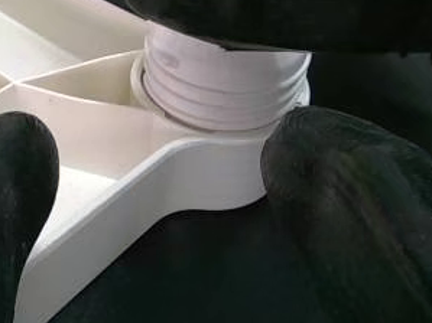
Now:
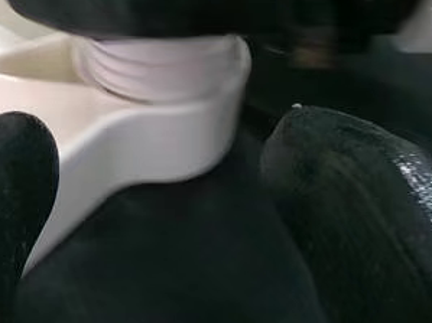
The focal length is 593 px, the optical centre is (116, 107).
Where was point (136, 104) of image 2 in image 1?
[198, 132]
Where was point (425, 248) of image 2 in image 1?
on the gripper
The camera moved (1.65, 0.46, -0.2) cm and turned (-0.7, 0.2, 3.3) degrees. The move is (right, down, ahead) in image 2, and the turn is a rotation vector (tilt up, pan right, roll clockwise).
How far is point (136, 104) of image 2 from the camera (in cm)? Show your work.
Match in image 1: (198, 132)
Lens distortion: small
Without the rotation = (198, 132) rotated by (0.7, -0.2, -3.3) degrees = (197, 120)
Parallax in x = 197 - 136 = 61 px
Pixels from centre = 197 - 116 = 81 px
Depth = (focal length * move right - pixels from centre * move ahead) / parallax = (593 * 1.65 - 81 * (-0.2)) / 61 = (978.45 - (-16.2)) / 61 = 994.65 / 61 = 16.3 cm
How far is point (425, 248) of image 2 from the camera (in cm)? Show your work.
Match in image 1: it moves with the camera, so can't triangulate
Depth ~ 6.1 cm
